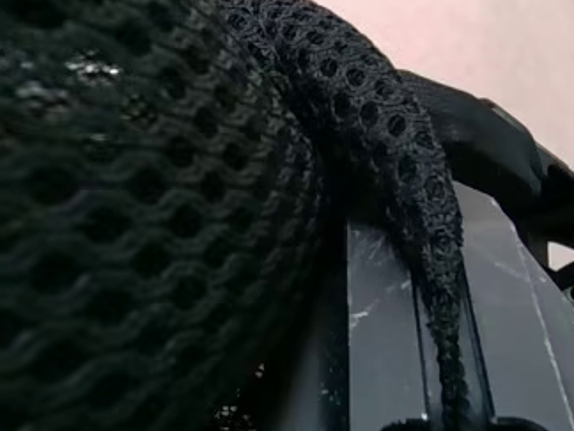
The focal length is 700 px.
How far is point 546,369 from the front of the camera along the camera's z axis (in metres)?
0.06

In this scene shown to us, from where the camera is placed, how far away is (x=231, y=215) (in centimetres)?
6.3

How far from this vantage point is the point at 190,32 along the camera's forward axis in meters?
0.06

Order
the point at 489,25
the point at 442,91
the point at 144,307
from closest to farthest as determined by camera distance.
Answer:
the point at 144,307
the point at 442,91
the point at 489,25

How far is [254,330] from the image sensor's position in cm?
6.5

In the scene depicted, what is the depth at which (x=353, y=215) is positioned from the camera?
0.244 feet

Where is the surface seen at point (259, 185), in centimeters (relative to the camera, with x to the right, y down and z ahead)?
(-0.2, -0.3, 6.5)

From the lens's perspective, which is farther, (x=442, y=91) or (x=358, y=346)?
(x=442, y=91)

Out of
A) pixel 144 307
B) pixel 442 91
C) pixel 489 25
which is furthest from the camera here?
pixel 489 25

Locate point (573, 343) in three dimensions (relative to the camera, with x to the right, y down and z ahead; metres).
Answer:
(0.027, 0.012, 0.064)

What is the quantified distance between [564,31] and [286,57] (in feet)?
1.28

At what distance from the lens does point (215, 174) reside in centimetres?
6.2

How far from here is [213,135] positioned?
2.46 inches

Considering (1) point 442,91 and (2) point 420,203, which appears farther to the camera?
(1) point 442,91

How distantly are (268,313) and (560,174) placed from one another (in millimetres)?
86

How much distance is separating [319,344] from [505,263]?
21 millimetres

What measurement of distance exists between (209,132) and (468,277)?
0.093ft

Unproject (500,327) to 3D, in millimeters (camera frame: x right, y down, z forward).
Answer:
(20, 10, 63)

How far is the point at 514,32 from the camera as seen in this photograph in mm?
338

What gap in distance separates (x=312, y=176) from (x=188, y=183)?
16mm

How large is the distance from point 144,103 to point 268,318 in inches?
0.88

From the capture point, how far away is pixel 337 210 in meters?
0.07
